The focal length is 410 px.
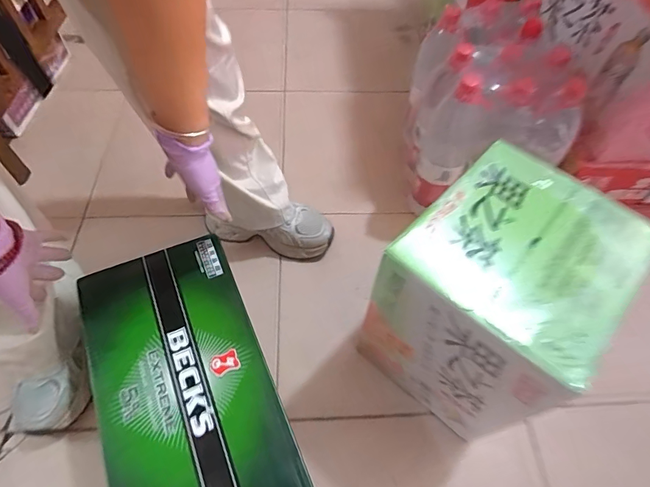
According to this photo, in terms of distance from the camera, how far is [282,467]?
18.16 inches

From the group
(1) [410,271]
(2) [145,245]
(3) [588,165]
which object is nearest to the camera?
(1) [410,271]

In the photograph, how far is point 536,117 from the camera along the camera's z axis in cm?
67.1

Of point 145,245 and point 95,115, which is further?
point 95,115

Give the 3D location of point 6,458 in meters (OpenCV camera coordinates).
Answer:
(-0.472, 0.319, 0.617)

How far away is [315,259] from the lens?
784 mm

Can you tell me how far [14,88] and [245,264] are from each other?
60.6 centimetres

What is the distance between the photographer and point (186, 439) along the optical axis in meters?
0.474

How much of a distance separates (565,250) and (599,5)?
54.9 cm

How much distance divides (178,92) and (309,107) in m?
0.729

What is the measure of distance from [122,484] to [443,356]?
390 millimetres

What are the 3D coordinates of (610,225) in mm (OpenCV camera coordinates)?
(336, -21, 469)

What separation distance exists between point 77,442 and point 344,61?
1330mm

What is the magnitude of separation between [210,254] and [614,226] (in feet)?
1.727

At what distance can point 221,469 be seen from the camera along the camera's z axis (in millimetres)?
461

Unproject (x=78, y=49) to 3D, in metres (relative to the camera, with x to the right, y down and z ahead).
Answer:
(-0.618, -0.490, 1.043)

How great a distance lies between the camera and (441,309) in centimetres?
42.9

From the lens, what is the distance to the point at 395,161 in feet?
3.141

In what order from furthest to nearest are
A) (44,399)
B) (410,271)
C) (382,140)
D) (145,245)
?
1. (382,140)
2. (145,245)
3. (44,399)
4. (410,271)

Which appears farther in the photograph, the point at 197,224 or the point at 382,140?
the point at 382,140

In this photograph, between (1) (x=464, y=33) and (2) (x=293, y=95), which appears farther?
(2) (x=293, y=95)

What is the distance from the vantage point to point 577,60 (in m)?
0.746

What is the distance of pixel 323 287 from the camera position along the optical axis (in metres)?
0.815
